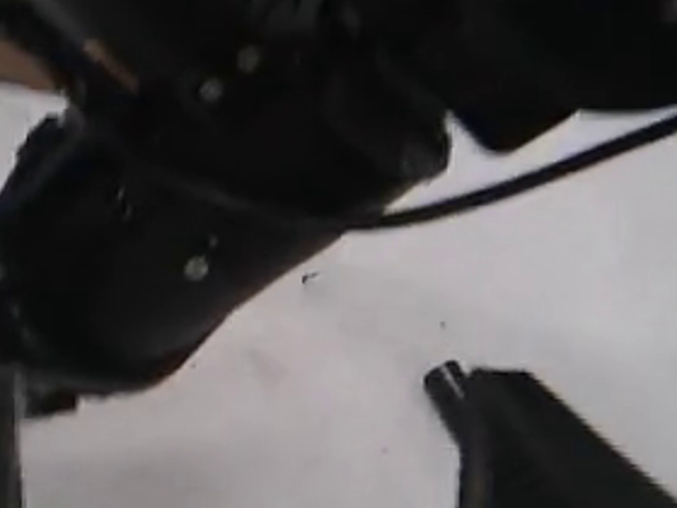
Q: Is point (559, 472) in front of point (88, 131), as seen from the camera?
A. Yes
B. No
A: A.
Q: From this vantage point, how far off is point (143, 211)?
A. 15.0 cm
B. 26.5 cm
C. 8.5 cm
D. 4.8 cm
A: B.
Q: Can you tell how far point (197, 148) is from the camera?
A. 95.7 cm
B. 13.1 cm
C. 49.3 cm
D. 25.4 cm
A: D.
